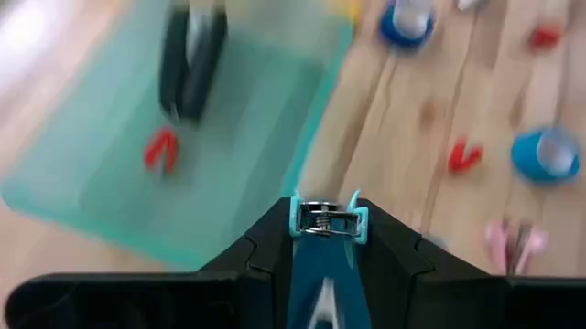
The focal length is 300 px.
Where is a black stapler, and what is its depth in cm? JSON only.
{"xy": [196, 30], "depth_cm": 29.8}
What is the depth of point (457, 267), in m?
0.061
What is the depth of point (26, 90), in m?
0.280
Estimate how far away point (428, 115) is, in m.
0.341
